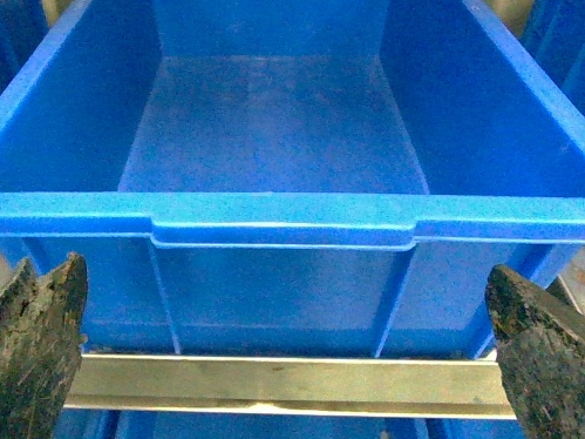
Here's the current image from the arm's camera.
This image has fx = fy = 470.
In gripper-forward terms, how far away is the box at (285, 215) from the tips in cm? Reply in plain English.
Measured along the approach axis, the fingertips are short of the box at (285, 215) by 9.4 centimetres.
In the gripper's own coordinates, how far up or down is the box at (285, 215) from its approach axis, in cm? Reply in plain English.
The up/down move of the end effector in its own frame that lines it up with the box at (285, 215) is 5.1 centimetres down.
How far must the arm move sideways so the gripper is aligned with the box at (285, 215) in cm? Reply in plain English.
The arm's lateral step to align the jaws with the box at (285, 215) is 0.9 centimetres right.
